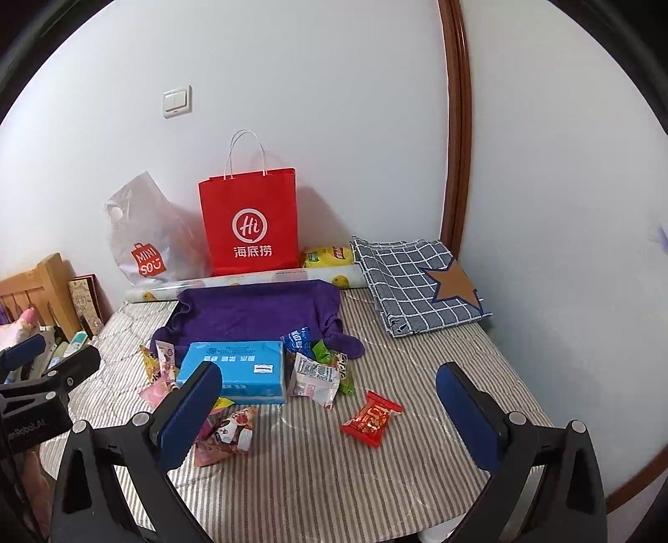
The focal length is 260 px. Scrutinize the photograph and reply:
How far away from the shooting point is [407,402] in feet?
1.134

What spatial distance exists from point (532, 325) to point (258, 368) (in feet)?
1.833

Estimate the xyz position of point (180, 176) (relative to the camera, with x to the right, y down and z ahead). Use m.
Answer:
(-0.421, -0.319, 0.580)

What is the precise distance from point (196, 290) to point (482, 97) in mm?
899

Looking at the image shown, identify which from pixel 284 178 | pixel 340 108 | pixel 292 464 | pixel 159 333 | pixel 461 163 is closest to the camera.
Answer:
pixel 292 464

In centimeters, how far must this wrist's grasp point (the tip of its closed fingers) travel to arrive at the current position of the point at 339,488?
22.2

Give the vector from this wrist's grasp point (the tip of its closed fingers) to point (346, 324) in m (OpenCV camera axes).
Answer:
(0.032, 0.032, 0.381)

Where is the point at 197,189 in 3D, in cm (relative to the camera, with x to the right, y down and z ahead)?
(-37.0, -28.1, 61.0)

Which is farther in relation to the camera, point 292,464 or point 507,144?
point 507,144

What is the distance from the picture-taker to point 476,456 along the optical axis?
0.065 m

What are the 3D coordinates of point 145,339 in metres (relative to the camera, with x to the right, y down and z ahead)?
(-0.398, 0.105, 0.442)

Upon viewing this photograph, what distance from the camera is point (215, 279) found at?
56.6cm

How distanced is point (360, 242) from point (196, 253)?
426 mm

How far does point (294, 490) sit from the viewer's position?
23.1cm

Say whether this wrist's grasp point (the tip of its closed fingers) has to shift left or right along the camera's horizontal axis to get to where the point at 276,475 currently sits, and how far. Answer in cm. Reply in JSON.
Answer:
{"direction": "left", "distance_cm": 6.6}

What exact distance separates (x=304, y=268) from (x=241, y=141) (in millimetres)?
385

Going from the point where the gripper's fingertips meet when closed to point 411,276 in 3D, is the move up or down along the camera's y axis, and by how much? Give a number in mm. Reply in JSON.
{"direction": "up", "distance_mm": 70}

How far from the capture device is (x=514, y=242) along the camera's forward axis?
19.16 inches

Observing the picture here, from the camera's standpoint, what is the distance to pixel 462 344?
0.450 m

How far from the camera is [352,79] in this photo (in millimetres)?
512

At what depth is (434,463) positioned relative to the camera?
25.4 centimetres

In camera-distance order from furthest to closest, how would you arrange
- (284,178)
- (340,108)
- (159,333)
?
1. (340,108)
2. (284,178)
3. (159,333)

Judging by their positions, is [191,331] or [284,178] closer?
[191,331]

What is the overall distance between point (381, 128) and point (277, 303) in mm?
539

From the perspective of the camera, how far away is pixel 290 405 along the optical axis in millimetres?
343

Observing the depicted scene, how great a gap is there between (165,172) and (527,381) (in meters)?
1.083
